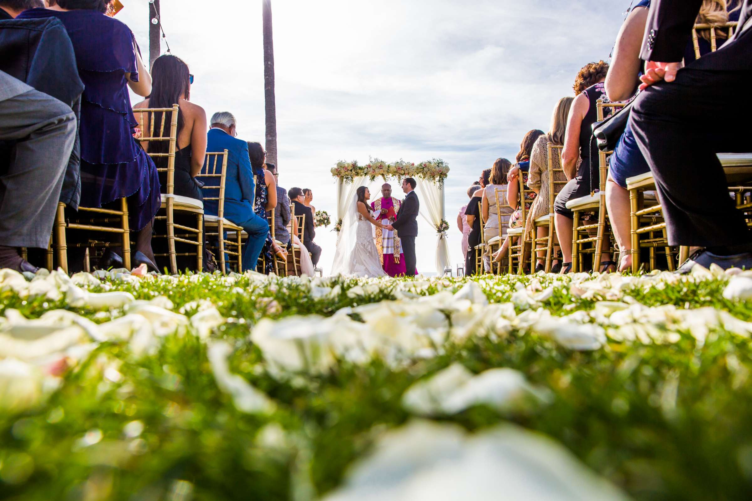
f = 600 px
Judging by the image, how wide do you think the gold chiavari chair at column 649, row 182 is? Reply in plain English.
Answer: Approximately 45 cm.
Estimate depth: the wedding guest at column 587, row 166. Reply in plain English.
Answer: It's about 339 cm away.
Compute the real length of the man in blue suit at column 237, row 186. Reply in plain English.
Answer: About 112 cm, I think.
